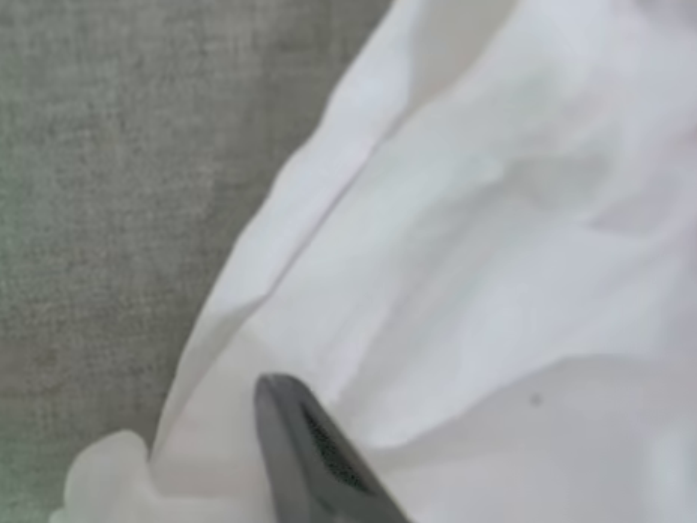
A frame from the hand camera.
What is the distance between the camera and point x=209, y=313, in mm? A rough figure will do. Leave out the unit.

102

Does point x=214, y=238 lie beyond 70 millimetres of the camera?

yes

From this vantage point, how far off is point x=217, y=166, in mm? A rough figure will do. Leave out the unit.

110

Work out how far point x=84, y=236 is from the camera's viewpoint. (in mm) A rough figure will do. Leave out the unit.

103

